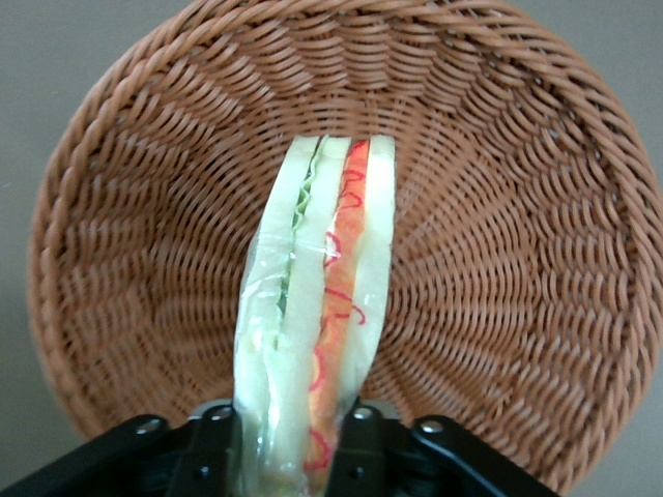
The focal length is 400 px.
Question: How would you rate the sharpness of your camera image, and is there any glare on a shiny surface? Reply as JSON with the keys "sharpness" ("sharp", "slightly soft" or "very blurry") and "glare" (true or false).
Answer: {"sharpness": "slightly soft", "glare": true}

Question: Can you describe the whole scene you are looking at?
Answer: A round, brown wicker basket fills most of the view and sits on a plain grey surface. In front of it is a sandwich in clear wrapping, with pale bread, a green frilly layer and an orange filling marked with red squiggles. Parts of your black gripper show along the bottom edge.

Question: Let me know the depth of pixel (83, 208). A rough figure will do.
Answer: 181 mm.

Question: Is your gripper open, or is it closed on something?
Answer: It is closed on the wrapped sandwich.

Question: Estimate the distance between the camera and the pale sandwich at (312, 343). A rough figure will do.
Answer: 132 mm.

Question: Report the depth value at pixel (76, 34). A rough figure will do.
Answer: 208 mm.

